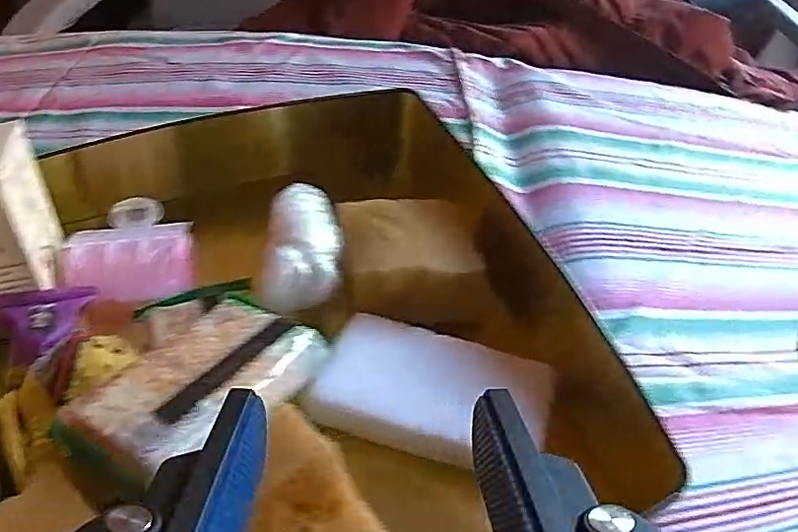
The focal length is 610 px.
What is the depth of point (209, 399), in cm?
19.6
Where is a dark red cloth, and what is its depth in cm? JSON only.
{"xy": [529, 18], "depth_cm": 61.6}
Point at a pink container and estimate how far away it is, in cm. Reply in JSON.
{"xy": [131, 249], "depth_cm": 28.1}
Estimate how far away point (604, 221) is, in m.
0.363
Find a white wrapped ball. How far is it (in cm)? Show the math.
Pixel: (298, 245)
Endpoints: (266, 244), (343, 258)
Size in pixels = sqrt((343 - 266)**2 + (258 - 244)**2) = 78 px
Physical size ~ 3.7 cm
Depth = focal length * physical size / size in pixels = 610 * 3.7 / 78 = 28.9 cm
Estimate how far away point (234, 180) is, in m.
0.365
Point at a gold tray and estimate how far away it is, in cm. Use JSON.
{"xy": [570, 307], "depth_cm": 24.6}
